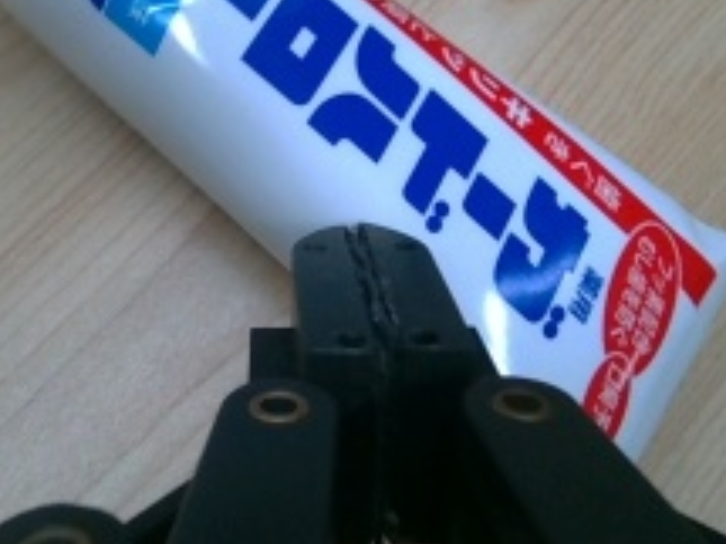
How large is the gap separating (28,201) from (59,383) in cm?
3.4

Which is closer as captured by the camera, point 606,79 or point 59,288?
point 59,288

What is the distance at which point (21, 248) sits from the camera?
0.122 meters

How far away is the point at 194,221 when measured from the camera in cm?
12.9

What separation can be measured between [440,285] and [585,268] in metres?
0.021

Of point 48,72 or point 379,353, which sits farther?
point 48,72

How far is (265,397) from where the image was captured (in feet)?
0.239

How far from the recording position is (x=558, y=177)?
98 millimetres

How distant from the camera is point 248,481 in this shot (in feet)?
0.201

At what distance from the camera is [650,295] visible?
0.322ft

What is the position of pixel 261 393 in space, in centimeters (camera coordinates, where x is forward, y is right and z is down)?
(7.3, -1.0, 1.2)

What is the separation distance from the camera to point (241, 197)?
117mm

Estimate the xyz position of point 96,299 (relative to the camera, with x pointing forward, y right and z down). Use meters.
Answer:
(0.122, -0.046, 0.005)

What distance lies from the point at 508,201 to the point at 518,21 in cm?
7.3

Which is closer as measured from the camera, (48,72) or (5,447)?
(5,447)

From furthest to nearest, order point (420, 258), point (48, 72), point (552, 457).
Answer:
point (48, 72) → point (420, 258) → point (552, 457)

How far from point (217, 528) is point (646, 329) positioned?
0.064m

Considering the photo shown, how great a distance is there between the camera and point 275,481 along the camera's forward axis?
0.062m

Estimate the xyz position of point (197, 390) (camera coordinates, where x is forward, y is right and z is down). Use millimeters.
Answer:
(120, -28, 20)

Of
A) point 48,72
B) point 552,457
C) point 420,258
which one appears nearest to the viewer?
point 552,457

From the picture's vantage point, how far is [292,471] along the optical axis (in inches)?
2.47

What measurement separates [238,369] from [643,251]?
0.064m

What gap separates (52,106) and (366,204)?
72 mm
